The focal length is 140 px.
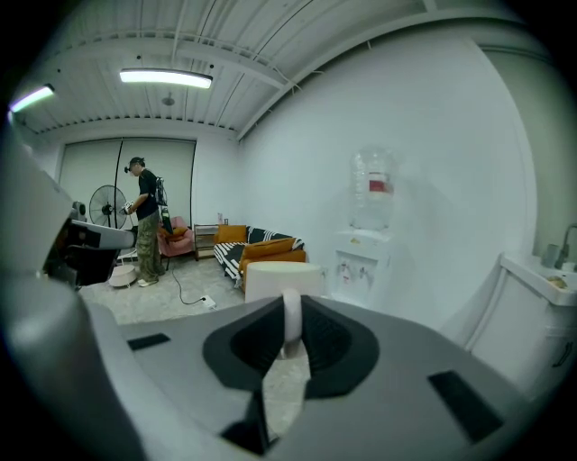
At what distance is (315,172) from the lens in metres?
1.320

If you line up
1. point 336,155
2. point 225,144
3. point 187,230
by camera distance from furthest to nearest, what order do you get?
point 225,144
point 187,230
point 336,155

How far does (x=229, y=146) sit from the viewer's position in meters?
2.847

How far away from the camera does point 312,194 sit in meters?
1.369

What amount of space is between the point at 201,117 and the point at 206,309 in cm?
355.8

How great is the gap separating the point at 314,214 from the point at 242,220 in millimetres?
2055

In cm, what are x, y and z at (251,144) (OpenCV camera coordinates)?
(-86.2, -183.2, 255.7)

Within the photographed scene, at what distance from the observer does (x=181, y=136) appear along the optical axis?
7.097 feet

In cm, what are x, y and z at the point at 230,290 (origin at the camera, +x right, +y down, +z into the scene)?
(-77.2, 75.0, 152.5)

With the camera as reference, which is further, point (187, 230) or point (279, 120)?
point (187, 230)

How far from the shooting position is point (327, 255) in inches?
49.73

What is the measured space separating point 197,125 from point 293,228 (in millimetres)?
3313

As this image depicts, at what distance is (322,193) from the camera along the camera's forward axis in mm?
1268

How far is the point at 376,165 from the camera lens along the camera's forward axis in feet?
1.957

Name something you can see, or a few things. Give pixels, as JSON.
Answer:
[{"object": "white water dispenser", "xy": [365, 248]}, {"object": "plain white wall", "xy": [434, 135]}, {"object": "clear bottle", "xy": [370, 189]}]

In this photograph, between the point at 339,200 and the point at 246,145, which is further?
the point at 246,145

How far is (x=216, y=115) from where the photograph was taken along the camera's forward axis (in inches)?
84.76

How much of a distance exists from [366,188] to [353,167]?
17.4cm
